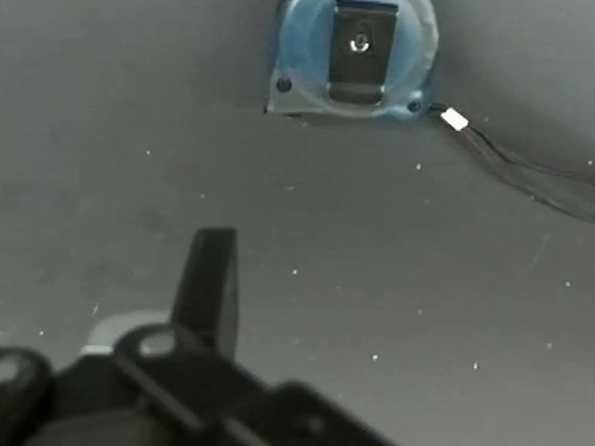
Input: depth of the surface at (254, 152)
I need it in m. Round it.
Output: 0.36 m
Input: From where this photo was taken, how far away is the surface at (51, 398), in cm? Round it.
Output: 11 cm
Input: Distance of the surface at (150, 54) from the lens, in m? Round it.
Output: 0.35 m
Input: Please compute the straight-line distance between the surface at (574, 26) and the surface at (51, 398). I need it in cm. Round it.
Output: 28 cm
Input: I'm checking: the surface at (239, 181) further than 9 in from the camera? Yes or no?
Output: yes
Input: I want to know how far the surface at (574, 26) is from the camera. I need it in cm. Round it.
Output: 34 cm
